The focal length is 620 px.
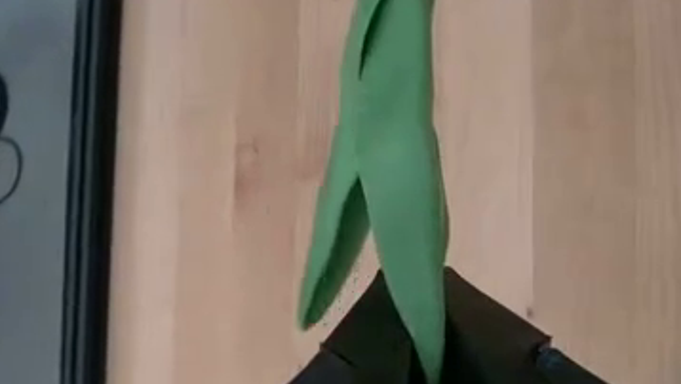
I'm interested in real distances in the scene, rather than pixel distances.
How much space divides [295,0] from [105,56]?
0.16m

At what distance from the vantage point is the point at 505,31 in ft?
1.05

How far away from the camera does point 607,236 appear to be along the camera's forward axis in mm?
287

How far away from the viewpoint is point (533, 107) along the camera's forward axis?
30.9cm

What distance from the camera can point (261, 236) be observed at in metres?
0.39

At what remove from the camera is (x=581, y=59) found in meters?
0.30

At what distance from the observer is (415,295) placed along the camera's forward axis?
0.291 feet

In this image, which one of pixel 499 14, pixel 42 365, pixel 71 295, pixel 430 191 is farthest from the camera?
pixel 42 365

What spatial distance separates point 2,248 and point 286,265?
1.89m

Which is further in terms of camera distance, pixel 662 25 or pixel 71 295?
pixel 71 295

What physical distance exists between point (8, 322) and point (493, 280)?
1972 mm

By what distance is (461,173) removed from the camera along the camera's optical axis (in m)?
0.33

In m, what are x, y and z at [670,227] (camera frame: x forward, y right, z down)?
(0.274, 0.150, 0.016)

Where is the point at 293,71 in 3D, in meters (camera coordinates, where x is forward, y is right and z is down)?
(0.384, -0.029, -0.075)

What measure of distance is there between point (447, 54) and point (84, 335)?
314mm

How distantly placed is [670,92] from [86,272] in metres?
0.38

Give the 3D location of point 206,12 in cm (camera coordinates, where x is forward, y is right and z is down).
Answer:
(42.4, -9.1, -12.2)

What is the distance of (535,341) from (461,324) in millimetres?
10

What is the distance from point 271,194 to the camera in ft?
1.27

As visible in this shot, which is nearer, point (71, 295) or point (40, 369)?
point (71, 295)

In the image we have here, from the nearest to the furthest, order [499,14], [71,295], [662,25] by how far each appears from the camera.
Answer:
[662,25], [499,14], [71,295]

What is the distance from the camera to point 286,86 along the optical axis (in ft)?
1.27

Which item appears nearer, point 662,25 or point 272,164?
point 662,25
